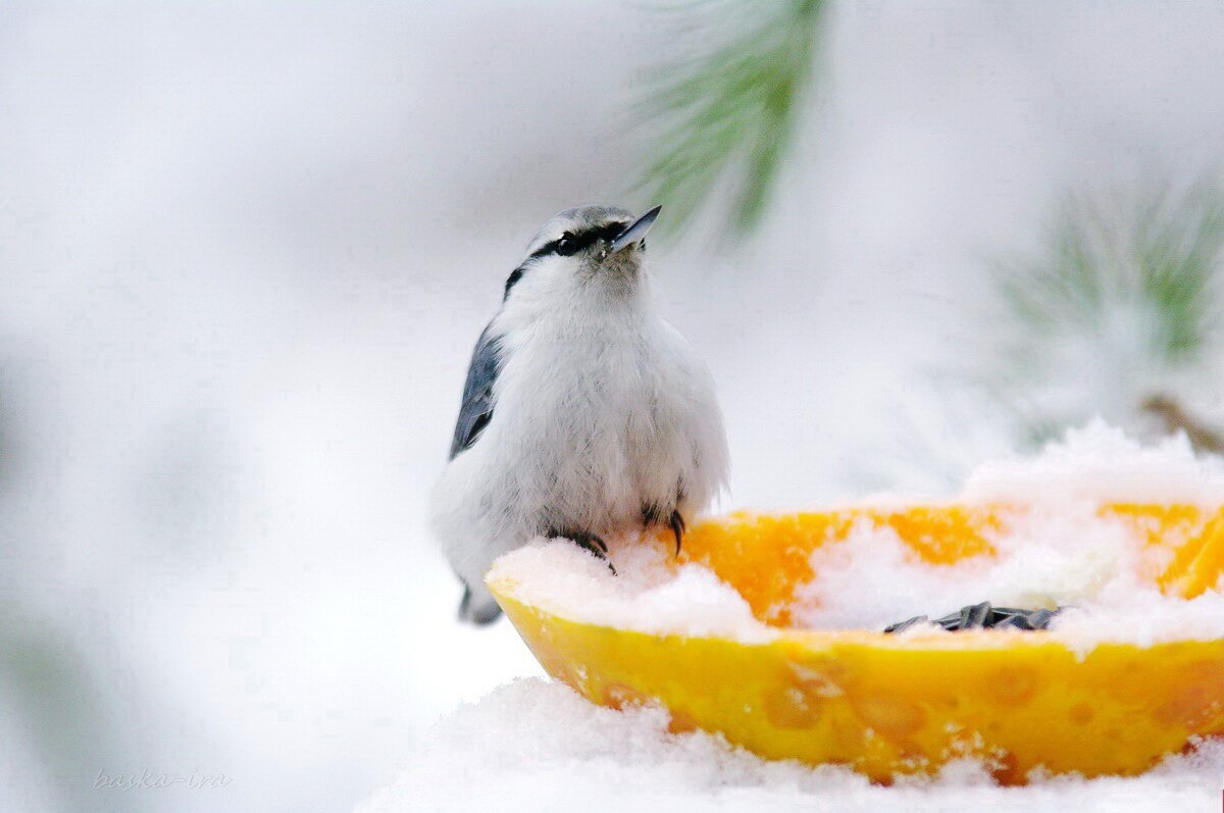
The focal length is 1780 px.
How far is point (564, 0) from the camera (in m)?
0.611
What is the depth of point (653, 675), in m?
0.359
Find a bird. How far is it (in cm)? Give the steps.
Pixel: (576, 408)
Opposite edges: (492, 621), (650, 209)
Size in pixels = √((650 − 492)² + (621 − 209)²) = 441 px
Physical size ≈ 12.0 cm
Distance = focal length × physical size / size in pixels = 1780 × 12.0 / 441 = 48.4 cm
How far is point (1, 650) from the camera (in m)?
0.524
